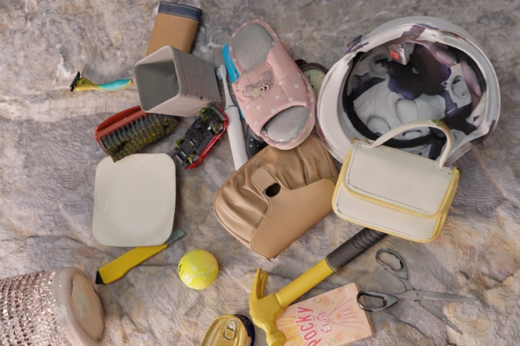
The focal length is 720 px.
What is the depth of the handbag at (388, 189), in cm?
101.1
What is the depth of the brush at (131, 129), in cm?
124.8
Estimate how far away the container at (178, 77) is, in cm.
120.4
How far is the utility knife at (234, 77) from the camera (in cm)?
122.6
